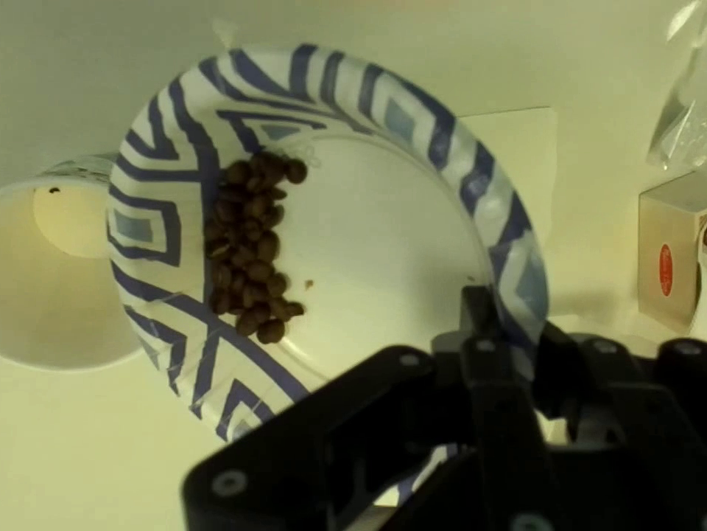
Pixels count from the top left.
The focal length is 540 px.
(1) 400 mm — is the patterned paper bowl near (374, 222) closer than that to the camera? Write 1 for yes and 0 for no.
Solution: 1
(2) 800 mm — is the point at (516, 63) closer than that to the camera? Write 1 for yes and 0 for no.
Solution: 1
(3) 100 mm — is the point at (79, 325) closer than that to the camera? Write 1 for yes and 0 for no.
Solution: 0
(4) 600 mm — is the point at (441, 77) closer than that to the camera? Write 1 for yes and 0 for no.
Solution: 1
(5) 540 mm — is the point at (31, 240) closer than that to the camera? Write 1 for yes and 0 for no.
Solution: 1
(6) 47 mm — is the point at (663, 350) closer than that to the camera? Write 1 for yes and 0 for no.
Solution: 0
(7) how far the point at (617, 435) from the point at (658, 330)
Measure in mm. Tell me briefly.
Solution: Straight line: 542 mm.
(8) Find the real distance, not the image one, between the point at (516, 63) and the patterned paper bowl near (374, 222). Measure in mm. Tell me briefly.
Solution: Around 266 mm.
